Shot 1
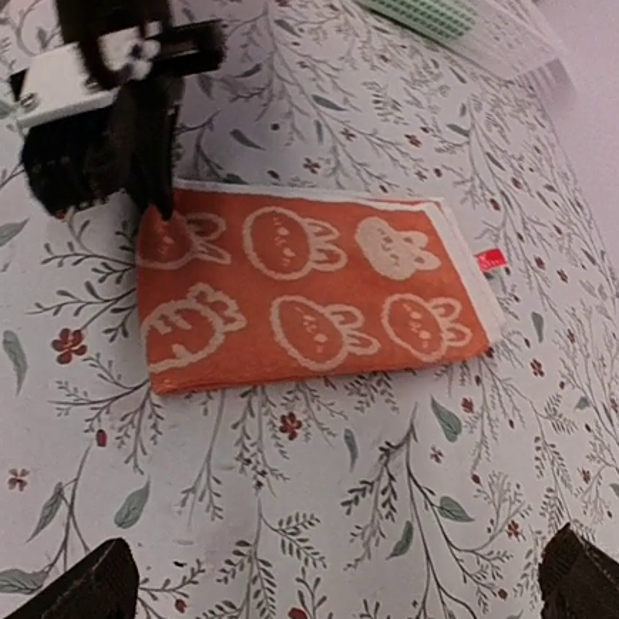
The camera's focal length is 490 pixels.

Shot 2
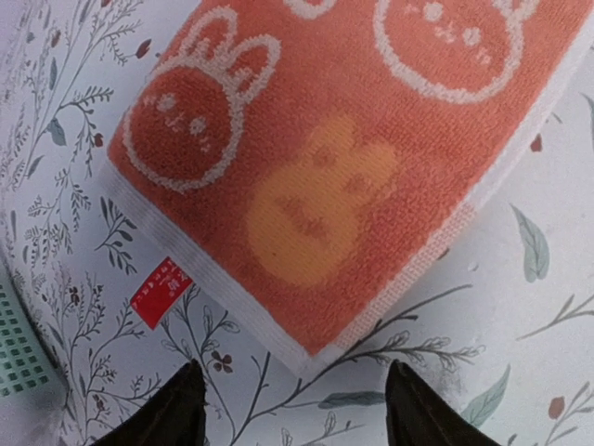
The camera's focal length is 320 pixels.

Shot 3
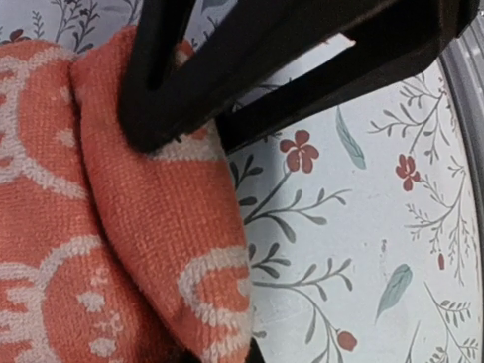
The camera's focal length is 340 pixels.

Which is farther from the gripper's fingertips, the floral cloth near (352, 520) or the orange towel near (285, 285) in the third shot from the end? the orange towel
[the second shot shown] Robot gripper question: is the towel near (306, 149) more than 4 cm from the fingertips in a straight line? yes
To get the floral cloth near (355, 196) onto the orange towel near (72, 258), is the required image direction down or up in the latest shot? down
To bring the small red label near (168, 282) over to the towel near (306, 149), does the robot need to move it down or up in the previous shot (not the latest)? up
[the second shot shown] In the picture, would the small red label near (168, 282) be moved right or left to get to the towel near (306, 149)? right
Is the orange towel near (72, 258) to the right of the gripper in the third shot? no
